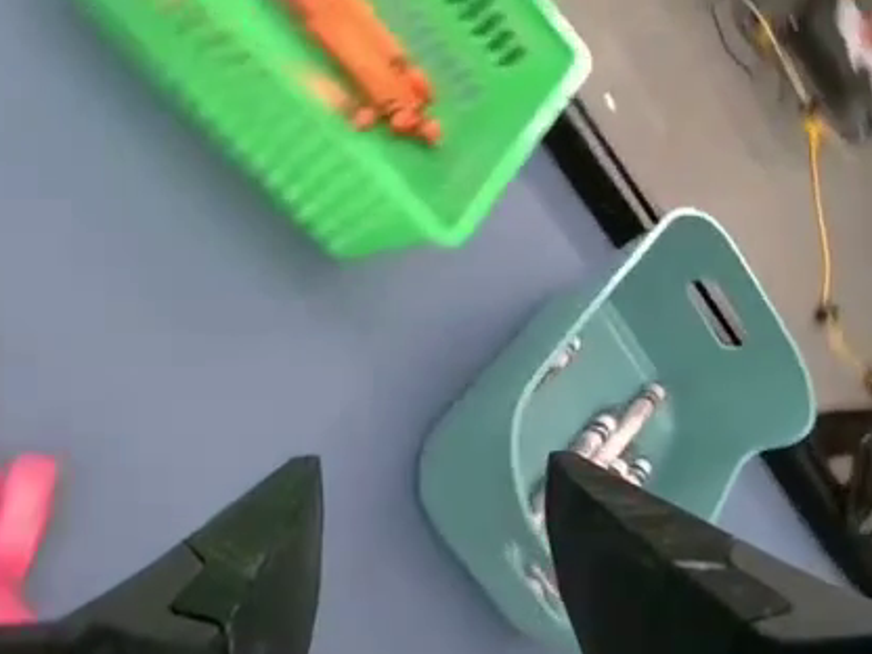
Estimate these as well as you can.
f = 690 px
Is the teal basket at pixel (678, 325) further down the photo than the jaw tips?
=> No.
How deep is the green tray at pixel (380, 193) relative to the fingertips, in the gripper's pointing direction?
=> 9.1 cm.
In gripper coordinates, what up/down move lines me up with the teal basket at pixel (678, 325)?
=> Down 2.5 cm.
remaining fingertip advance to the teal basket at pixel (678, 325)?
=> 17.8 cm.
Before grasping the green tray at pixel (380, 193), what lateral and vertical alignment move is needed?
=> Left 0.8 cm / up 3.7 cm.
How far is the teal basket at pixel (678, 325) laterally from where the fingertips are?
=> Right 11.7 cm.
